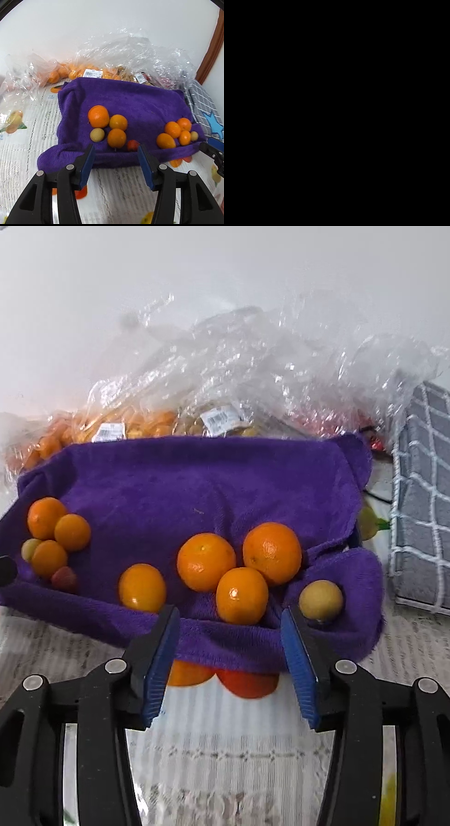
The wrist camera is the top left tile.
Question: Can the hand, opened 5 cm, get around the yellow-green fruit near (97, 134)? Return a boolean.
Answer: true

Question: If you measured straight from the purple towel near (135, 96) to the yellow-green fruit near (97, 134) with a ruler, what would you get (cm)?
Answer: 17.7 cm

